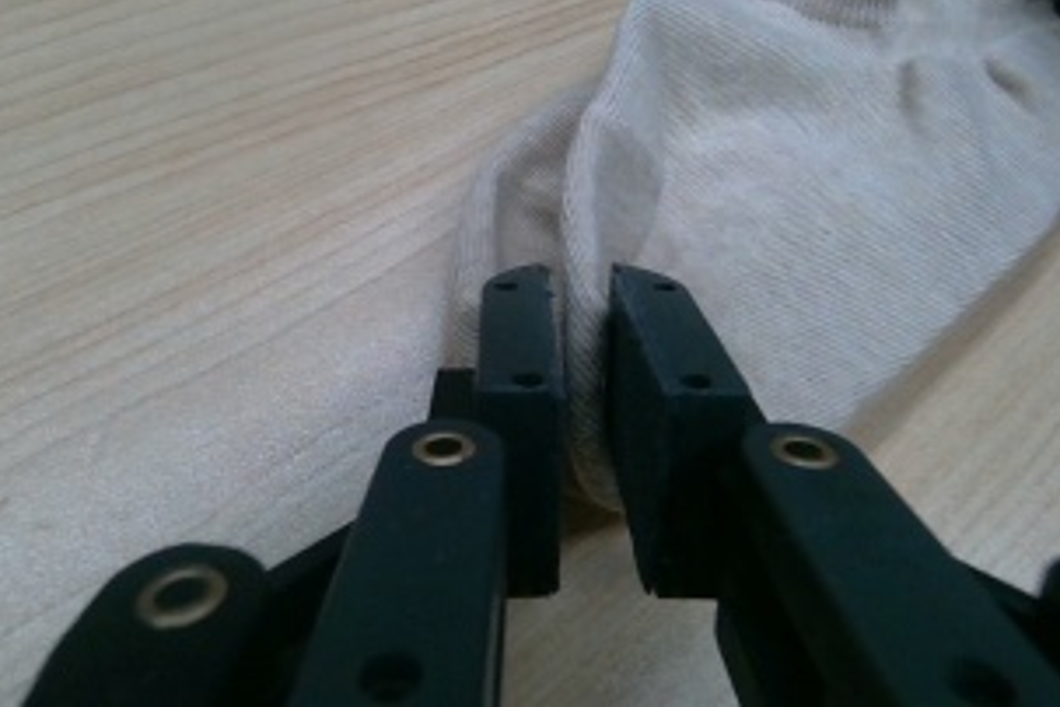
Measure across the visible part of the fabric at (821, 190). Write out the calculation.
Actual size ≈ 8.1 cm
Endpoints: (634, 3), (951, 320)
Size in pixels = √((951 − 634)² + (320 − 3)²) = 448 px
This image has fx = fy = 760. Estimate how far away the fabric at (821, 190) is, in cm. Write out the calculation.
Distance = focal length × actual size / size in pixels = 760 × 8.1 / 448 = 13.7 cm
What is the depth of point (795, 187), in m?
0.142
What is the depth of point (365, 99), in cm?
15.8
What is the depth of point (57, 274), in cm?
12.7
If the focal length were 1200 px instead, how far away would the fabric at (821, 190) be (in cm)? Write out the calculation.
Distance = focal length × actual size / size in pixels = 1200 × 8.1 / 448 = 21.7 cm
